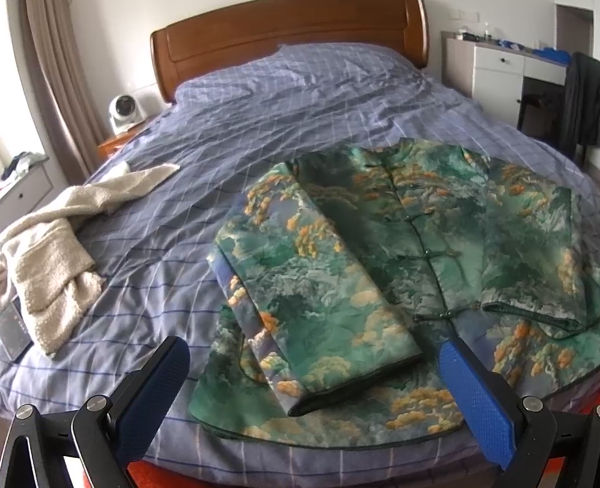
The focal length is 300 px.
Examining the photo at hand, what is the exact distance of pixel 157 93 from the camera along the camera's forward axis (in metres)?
1.884

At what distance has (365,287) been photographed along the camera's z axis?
32.3 cm

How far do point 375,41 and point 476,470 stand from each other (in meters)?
2.077

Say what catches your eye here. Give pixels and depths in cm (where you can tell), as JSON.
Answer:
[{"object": "wooden headboard", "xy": [286, 33], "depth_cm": 155.1}, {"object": "bed", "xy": [296, 108], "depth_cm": 109.1}, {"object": "cream fleece garment", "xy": [54, 243]}]

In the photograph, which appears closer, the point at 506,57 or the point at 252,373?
the point at 252,373

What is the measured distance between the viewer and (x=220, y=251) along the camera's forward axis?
395 millimetres

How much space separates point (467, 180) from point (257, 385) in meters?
0.507

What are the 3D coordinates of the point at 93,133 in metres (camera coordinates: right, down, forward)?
(-1.653, -0.887, 1.848)

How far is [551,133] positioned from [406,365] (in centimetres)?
222.3

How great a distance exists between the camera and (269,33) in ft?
5.078

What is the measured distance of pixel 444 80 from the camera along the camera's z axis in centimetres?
177.5

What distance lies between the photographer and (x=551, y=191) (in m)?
0.339

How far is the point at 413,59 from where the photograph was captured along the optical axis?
5.305 feet

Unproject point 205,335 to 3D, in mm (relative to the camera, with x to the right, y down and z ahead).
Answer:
(-119, 114, 350)

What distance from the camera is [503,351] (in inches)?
9.44

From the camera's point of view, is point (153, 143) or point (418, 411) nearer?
point (418, 411)

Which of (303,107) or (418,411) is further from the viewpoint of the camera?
(303,107)

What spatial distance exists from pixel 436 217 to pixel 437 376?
0.874ft
